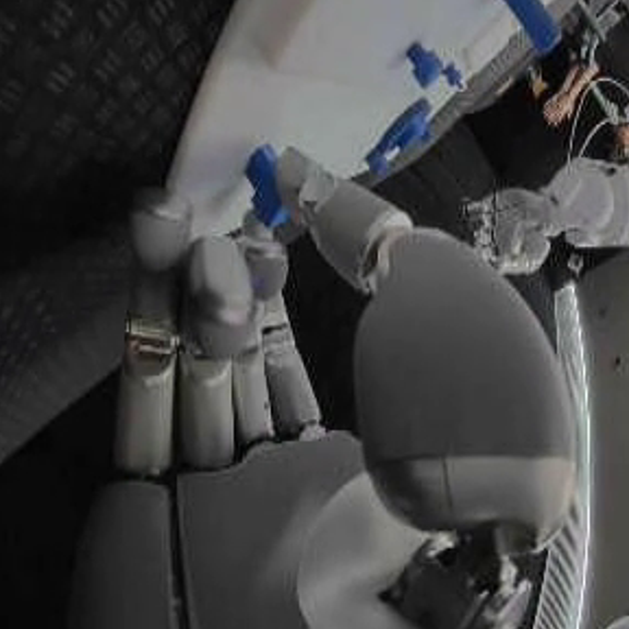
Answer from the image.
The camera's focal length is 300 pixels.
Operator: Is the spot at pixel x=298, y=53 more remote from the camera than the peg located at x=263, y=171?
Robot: No.
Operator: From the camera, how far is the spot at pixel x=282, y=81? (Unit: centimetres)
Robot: 8.9 cm.
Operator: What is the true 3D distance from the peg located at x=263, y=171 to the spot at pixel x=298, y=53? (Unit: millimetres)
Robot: 55 mm.
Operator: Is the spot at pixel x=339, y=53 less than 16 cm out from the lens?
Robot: Yes.
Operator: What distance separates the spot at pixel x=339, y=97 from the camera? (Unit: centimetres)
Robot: 12.6 cm.
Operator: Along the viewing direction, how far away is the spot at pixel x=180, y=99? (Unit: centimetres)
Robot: 7.5 cm.
